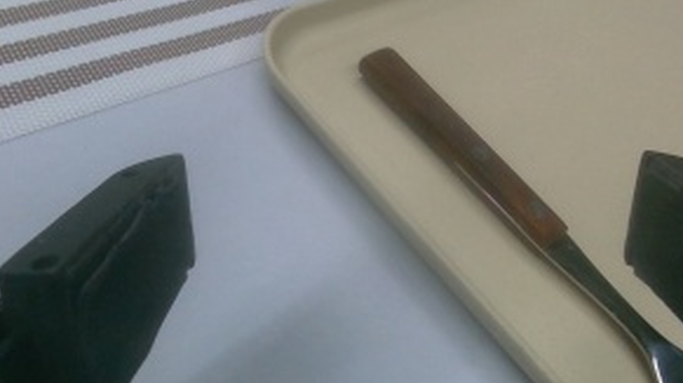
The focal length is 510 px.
The wooden handle @ (390, 78) length?
Around 0.098 m
How far does the camera sit from the tray @ (634, 34)?
Around 0.273 m
The wooden handle @ (390, 78) less wide than 0.04 m?
Yes
How far is the wooden handle @ (390, 78) to the tray @ (634, 34)?
Around 0.158 m
